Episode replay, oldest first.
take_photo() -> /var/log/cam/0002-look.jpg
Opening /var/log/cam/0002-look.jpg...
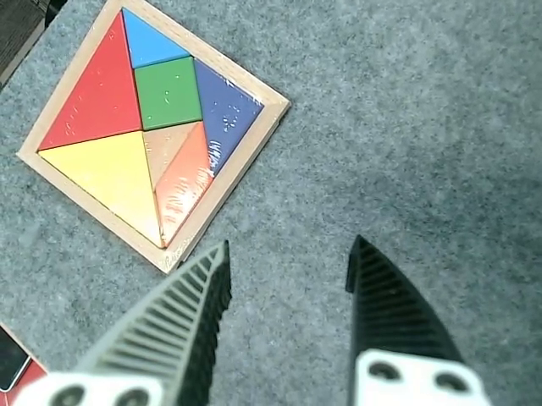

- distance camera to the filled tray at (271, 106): 203 millimetres
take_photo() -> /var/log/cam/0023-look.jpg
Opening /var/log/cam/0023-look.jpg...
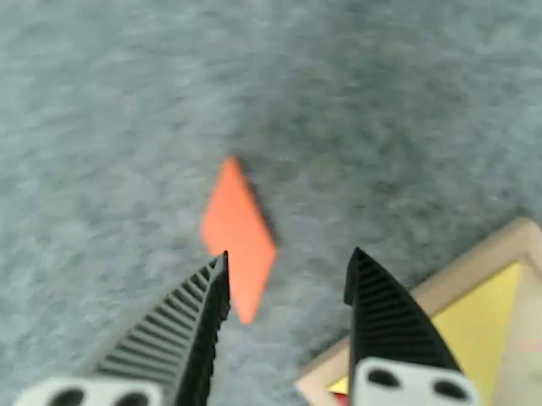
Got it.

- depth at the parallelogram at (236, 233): 169 millimetres
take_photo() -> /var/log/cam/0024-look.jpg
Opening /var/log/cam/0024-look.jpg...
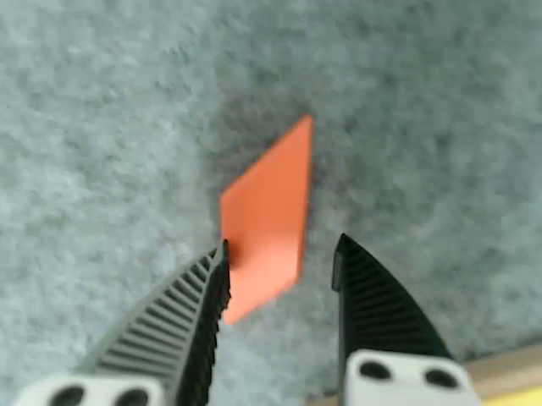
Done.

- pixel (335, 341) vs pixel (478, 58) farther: pixel (335, 341)
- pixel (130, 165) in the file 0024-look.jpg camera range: 109 millimetres
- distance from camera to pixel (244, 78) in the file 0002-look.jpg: 205 millimetres
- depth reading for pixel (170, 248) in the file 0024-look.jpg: 120 millimetres
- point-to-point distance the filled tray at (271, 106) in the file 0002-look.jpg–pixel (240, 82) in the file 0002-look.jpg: 22 millimetres
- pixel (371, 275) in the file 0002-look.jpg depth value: 109 millimetres
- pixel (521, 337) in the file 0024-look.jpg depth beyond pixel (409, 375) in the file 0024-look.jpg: 69 millimetres
